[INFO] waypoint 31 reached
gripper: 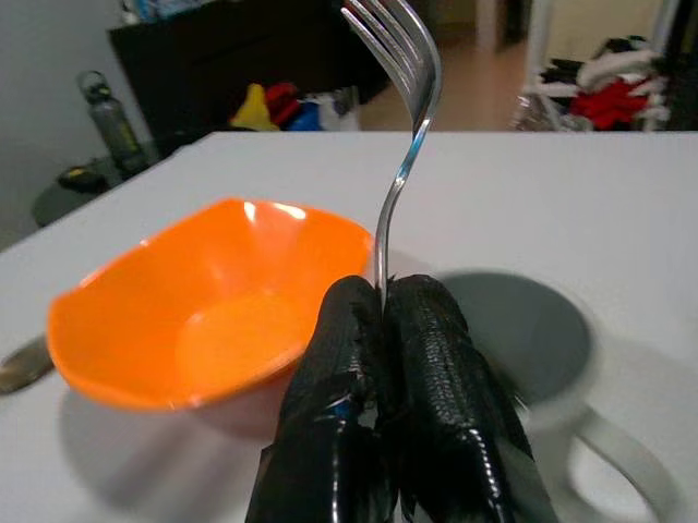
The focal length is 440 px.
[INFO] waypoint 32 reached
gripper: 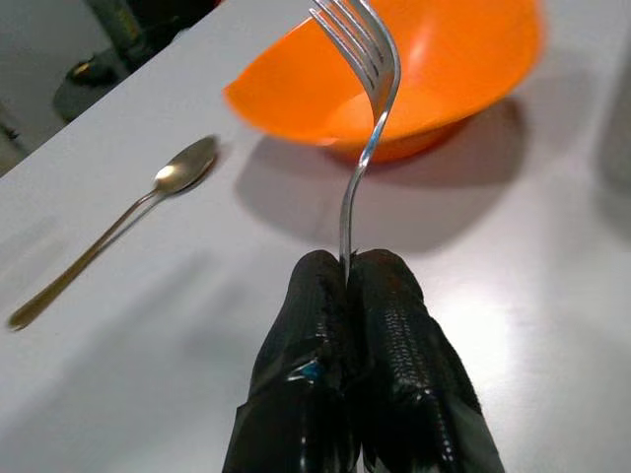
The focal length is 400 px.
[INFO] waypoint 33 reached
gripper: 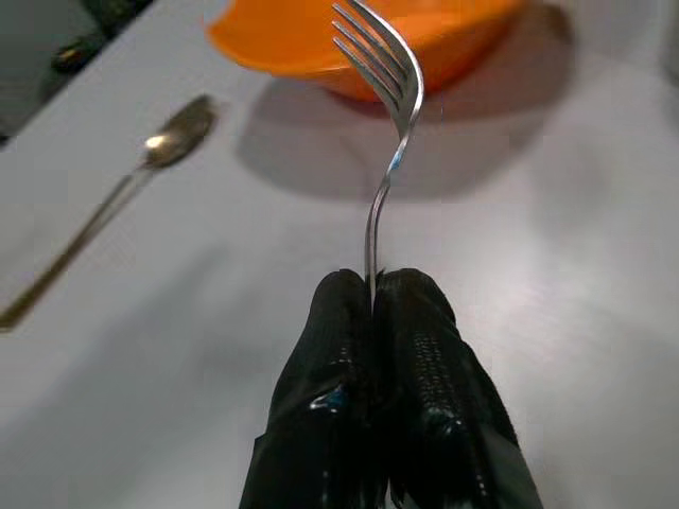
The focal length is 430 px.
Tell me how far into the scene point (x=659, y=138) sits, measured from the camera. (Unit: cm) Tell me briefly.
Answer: Roughly 17 cm from the viewpoint.
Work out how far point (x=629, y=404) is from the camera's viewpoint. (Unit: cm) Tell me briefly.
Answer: Roughly 12 cm from the viewpoint.
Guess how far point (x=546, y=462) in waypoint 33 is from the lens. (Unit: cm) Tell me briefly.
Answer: About 12 cm from the camera.
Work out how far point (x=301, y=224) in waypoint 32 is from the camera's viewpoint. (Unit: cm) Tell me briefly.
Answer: It's roughly 24 cm from the lens.
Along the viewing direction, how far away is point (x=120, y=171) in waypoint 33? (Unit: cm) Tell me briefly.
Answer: The depth is 29 cm.
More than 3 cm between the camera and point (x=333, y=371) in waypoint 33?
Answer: Yes
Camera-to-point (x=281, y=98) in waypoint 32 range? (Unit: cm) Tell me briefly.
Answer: Its depth is about 28 cm.
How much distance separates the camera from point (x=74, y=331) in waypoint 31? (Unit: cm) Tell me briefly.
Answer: Roughly 25 cm.
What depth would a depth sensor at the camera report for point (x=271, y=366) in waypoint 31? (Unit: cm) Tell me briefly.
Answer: 20 cm, roughly.
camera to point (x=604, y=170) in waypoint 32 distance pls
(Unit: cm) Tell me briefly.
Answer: Somewhere near 21 cm.
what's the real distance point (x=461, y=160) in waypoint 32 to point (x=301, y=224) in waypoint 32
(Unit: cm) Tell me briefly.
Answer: 10 cm
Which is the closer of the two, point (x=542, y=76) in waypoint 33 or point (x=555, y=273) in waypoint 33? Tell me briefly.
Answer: That's point (x=555, y=273) in waypoint 33.
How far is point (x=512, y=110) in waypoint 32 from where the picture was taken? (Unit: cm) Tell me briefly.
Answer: 25 cm or so.
